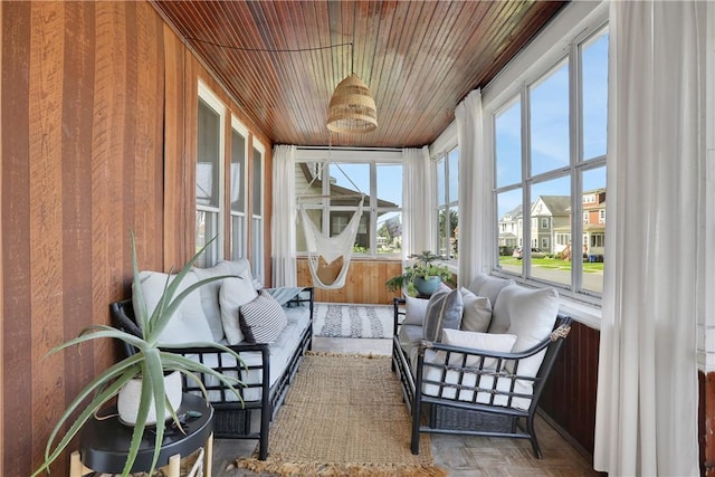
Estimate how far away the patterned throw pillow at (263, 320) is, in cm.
202.9
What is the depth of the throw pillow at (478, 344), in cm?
173.2
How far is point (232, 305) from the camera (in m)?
2.020
